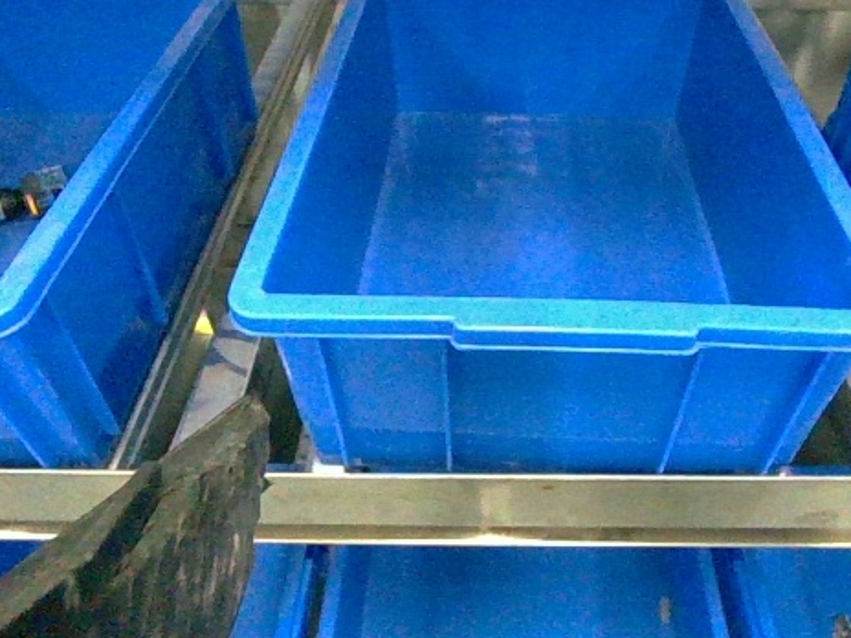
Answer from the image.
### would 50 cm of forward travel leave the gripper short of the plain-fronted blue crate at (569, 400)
No.

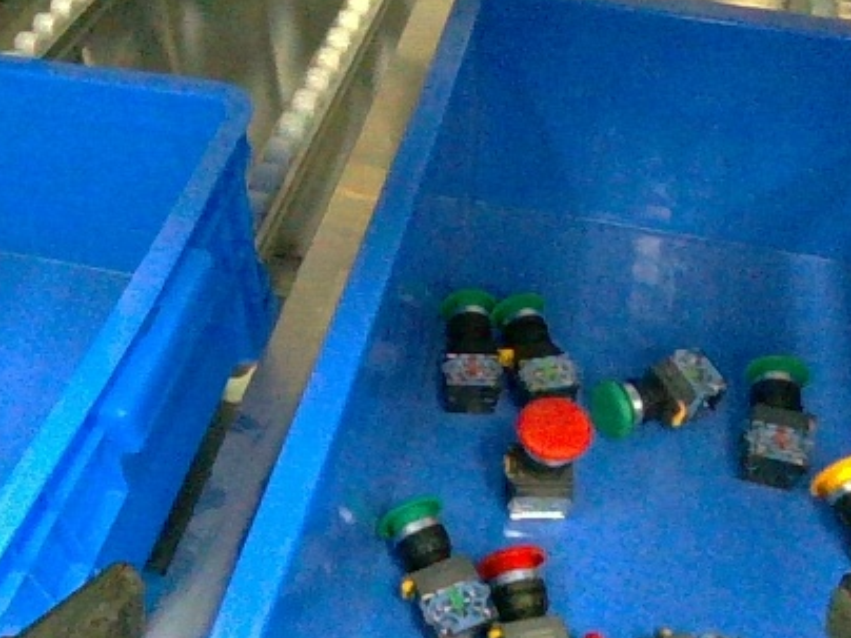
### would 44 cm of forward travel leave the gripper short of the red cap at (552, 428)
No.

